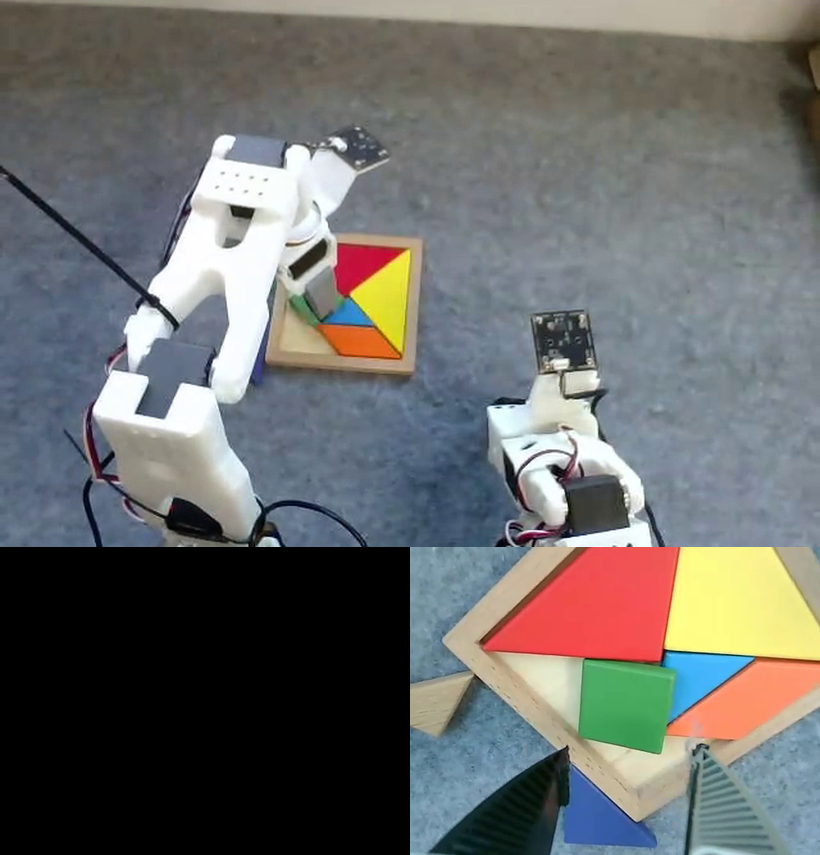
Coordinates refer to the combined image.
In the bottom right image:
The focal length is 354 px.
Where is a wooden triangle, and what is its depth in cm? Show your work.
Location: (427, 702)
Edge pixels: (416, 682), (428, 733)
Size in the image = √((428 − 416)² + (733 − 682)²) = 52 px
True size ≈ 2.2 cm
Distance = focal length × true size / size in the image = 354 × 2.2 / 52 = 15.0 cm
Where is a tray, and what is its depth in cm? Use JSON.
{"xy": [508, 684], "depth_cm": 14.0}
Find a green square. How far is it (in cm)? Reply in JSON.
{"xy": [626, 705], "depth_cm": 14.0}
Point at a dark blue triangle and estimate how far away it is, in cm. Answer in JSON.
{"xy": [603, 812], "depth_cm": 16.8}
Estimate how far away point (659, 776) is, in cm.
16.6
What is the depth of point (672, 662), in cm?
13.6
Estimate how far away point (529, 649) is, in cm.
13.4
